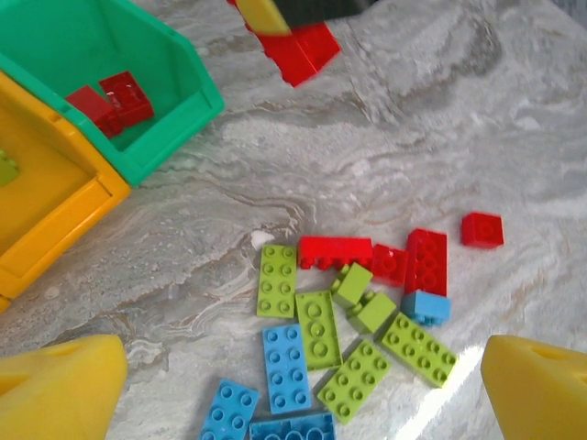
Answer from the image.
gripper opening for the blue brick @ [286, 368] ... 0.033 metres
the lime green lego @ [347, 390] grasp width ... 0.031 metres
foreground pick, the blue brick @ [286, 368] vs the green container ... the blue brick
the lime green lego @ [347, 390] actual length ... 0.063 metres
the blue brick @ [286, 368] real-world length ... 0.064 metres
